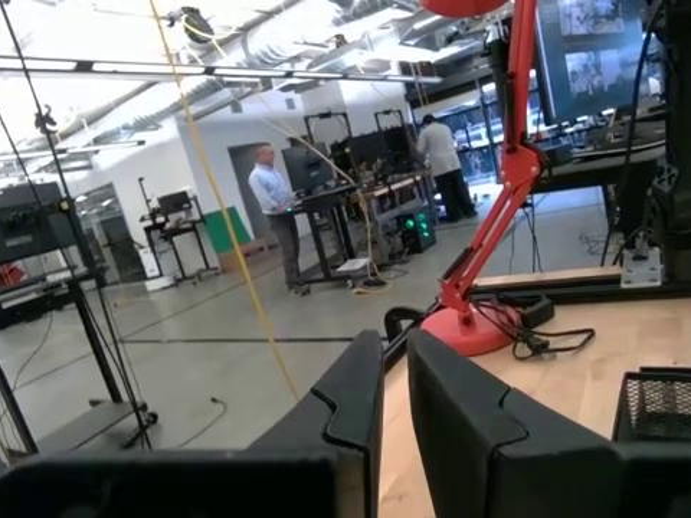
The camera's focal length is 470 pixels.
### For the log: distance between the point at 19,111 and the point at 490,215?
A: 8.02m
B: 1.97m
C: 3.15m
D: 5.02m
D: 5.02m

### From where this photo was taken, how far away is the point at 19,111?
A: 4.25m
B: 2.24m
A: 4.25m

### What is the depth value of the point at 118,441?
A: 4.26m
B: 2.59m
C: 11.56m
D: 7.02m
B: 2.59m

